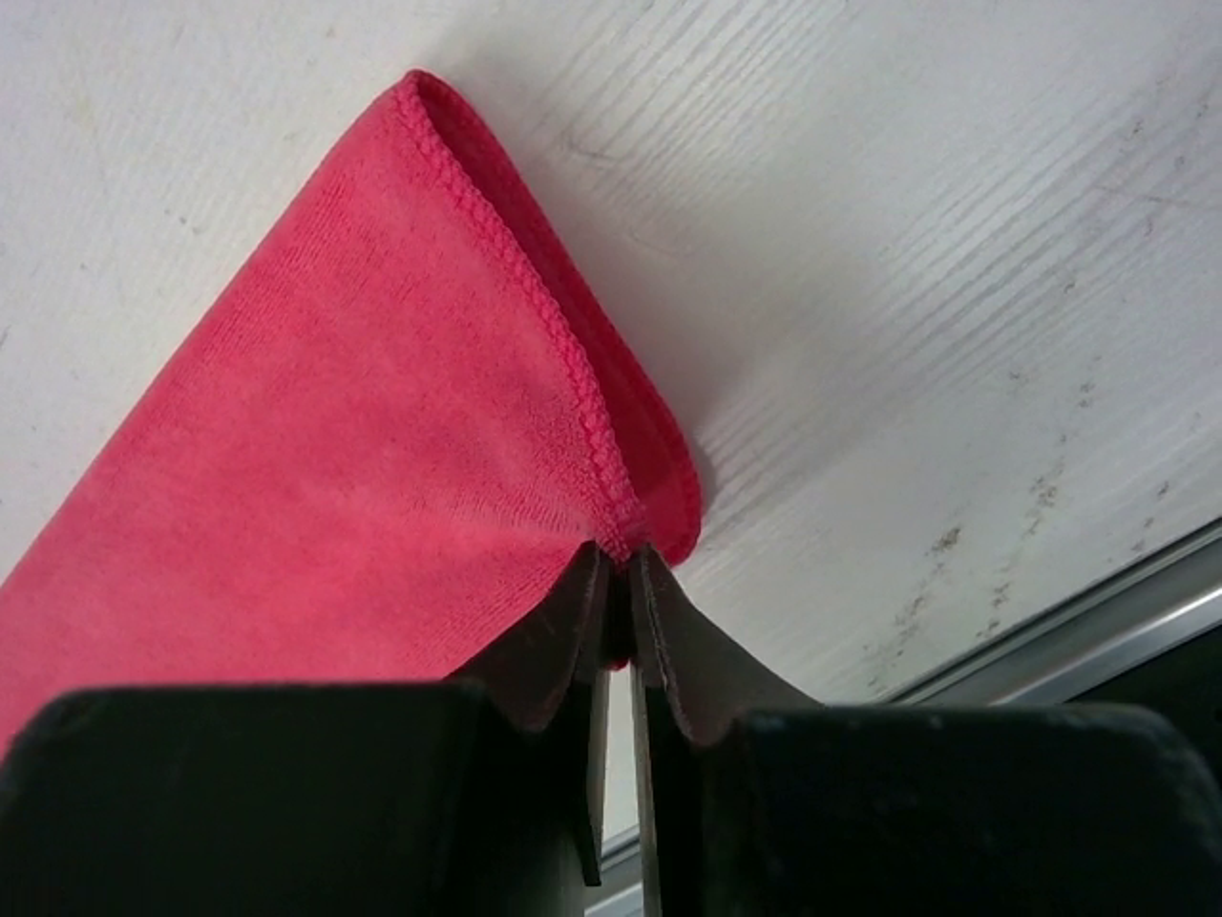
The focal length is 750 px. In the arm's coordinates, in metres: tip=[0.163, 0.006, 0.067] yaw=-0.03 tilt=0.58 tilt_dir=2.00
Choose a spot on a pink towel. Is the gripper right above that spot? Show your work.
Pink towel: pixel (384, 440)
Going straight down, the gripper lands at: (679, 467)
Error right in the picture ≈ -0.083 m
Error up in the picture ≈ 0.003 m
Picture right, in the arm's axes = (cos(yaw), sin(yaw)) = (cos(-0.03), sin(-0.03)) = (1.000, -0.030)
Picture up, in the arm's axes = (-sin(yaw), cos(yaw)) = (0.030, 1.000)
Move = error right * picture right + error up * picture up = -0.083 * (1.000, -0.030) + 0.003 * (0.030, 1.000) = (-0.083, 0.005) m
Goal = tip + move = (0.163, 0.006) + (-0.083, 0.005) = (0.080, 0.011) m
Length of the move = sqrt((-0.083)^2 + 0.005^2) = 0.083 m
Lined up (within 0.02 m)? 0.083 >= 0.02, so no
